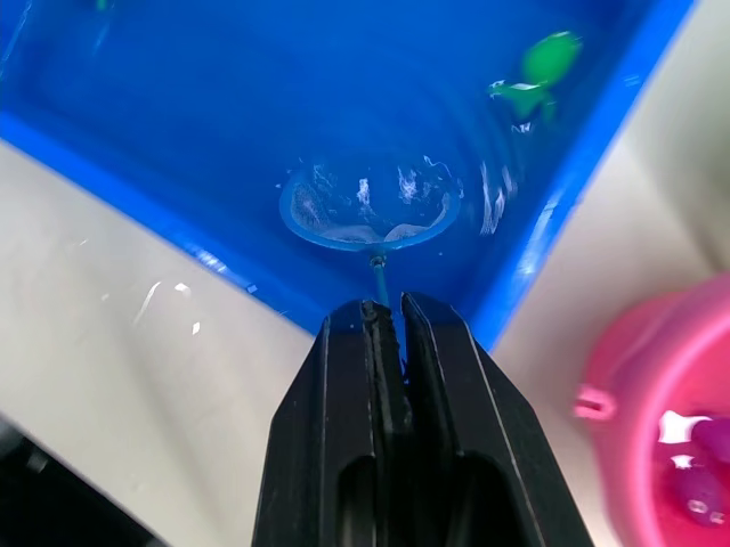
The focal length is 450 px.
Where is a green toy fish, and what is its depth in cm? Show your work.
Location: (551, 57)
Endpoints: (513, 111), (581, 43)
Span in pixels = sqrt((581 - 513)**2 + (111 - 43)**2) = 96 px
Actual span ~ 3.7 cm
Depth = focal length * actual span / span in pixels = 450 * 3.7 / 96 = 17.3 cm
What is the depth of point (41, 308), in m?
0.26
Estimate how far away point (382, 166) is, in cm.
19.1
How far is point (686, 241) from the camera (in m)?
0.19
